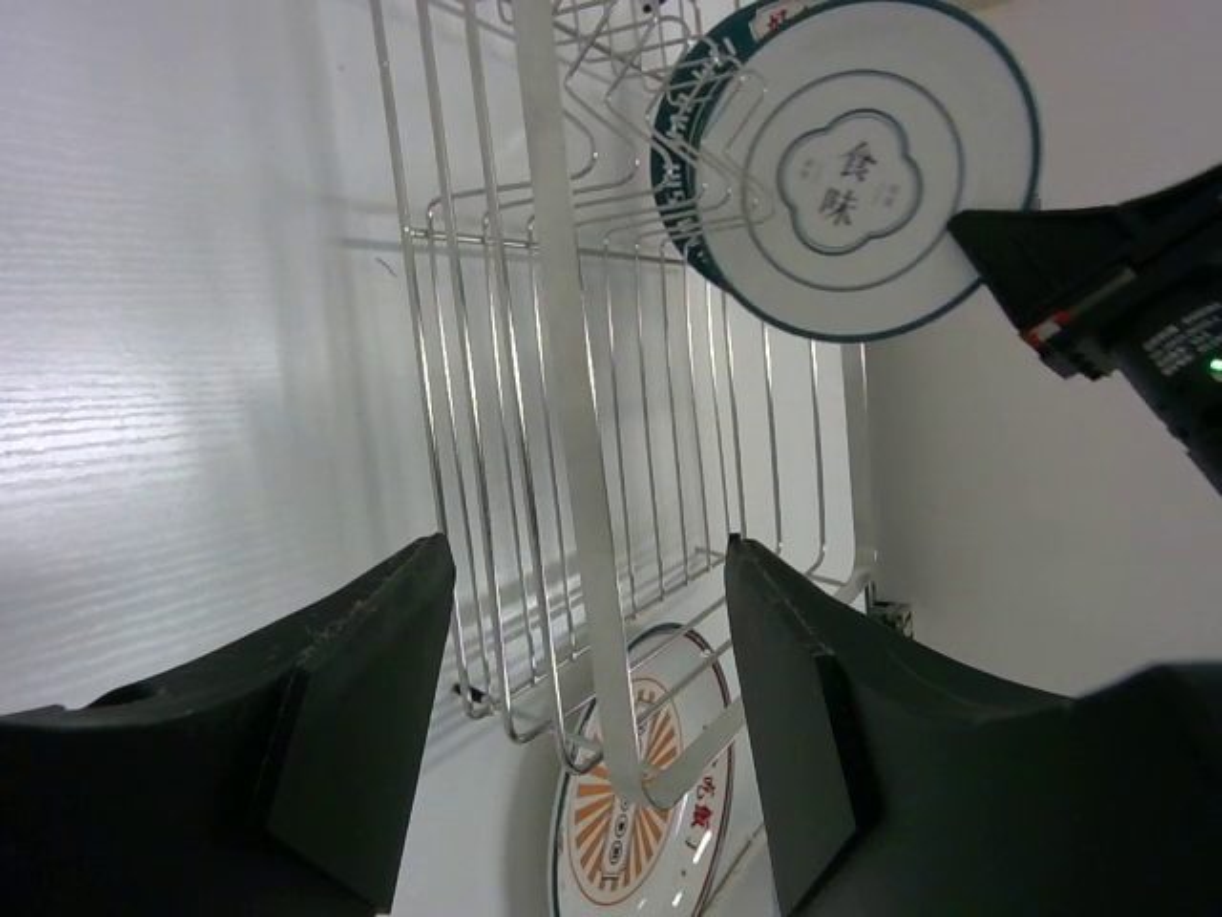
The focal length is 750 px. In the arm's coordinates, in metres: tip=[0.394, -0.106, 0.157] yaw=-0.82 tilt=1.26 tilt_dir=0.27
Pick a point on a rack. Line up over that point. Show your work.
Rack: pixel (617, 419)
Going straight down, the gripper lands at: (197, 558)
Gap right in the image: about 0.234 m
Gap up in the image: about 0.080 m
Image right, in the arm's axes = (cos(yaw), sin(yaw)) = (cos(-0.82), sin(-0.82)) = (0.682, -0.731)
Image up, in the arm's axes = (-sin(yaw), cos(yaw)) = (0.731, 0.682)
Move = gap right * image right + gap up * image up = 0.234 * (0.682, -0.731) + 0.080 * (0.731, 0.682) = (0.218, -0.116) m
New position = tip + move = (0.394, -0.106) + (0.218, -0.116) = (0.612, -0.222) m
Length of the move = sqrt(0.218^2 + (-0.116)^2) = 0.247 m
Already lined up (within 0.02 m)? 0.247 >= 0.02, so no
